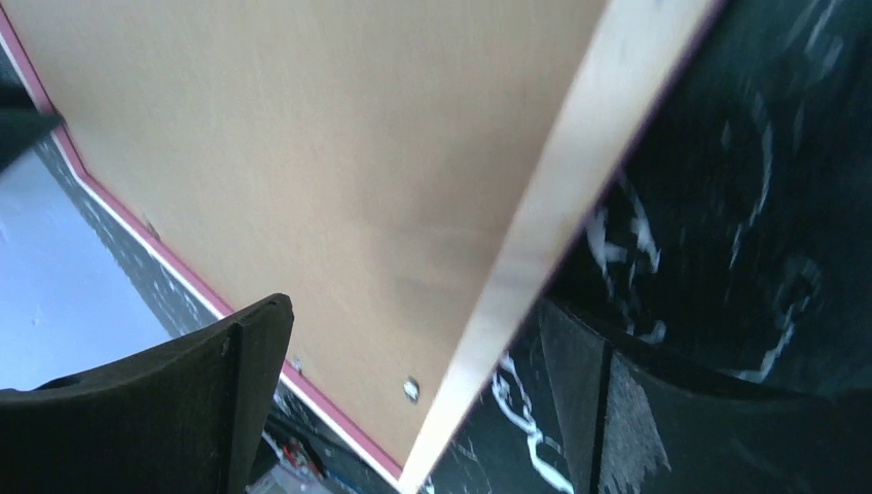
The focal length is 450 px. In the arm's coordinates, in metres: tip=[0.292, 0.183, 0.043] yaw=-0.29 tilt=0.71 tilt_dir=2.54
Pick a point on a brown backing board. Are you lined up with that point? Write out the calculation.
Brown backing board: at (313, 133)
Where the gripper would land, going straight down: (457, 267)
Error right in the picture ≈ -0.069 m
Error up in the picture ≈ 0.034 m
Picture right, in the arm's axes = (cos(yaw), sin(yaw)) = (cos(-0.29), sin(-0.29)) = (0.958, -0.286)
Picture up, in the arm's axes = (-sin(yaw), cos(yaw)) = (0.286, 0.958)
Move = error right × picture right + error up × picture up = -0.069 × (0.958, -0.286) + 0.034 × (0.286, 0.958) = (-0.056, 0.052) m
Goal = tip + move = (0.292, 0.183) + (-0.056, 0.052) = (0.236, 0.235) m
Distance to move = √((-0.056)² + 0.052²) = 0.076 m
Lined up (within 0.02 m)? 0.076 ≥ 0.02, so no
